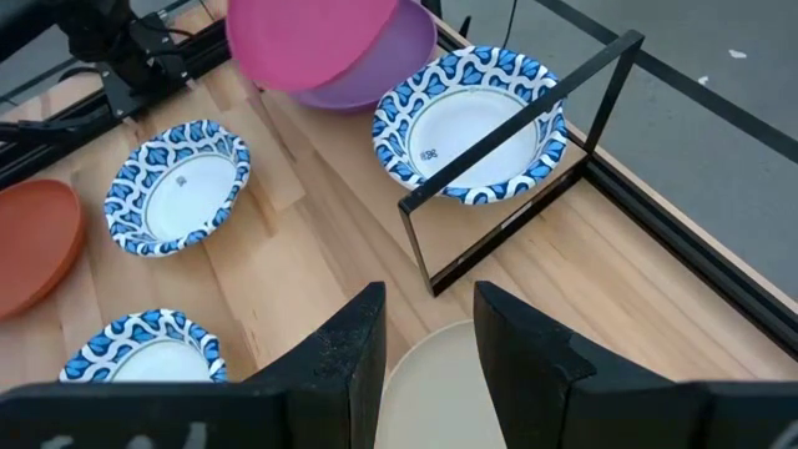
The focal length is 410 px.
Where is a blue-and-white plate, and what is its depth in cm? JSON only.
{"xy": [181, 178], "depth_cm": 53.1}
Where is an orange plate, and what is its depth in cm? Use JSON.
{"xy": [43, 223], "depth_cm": 53.0}
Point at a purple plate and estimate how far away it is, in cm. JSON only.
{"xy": [400, 54], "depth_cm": 47.8}
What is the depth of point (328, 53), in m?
0.349
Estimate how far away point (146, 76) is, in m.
0.589
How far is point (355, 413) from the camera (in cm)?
6.6
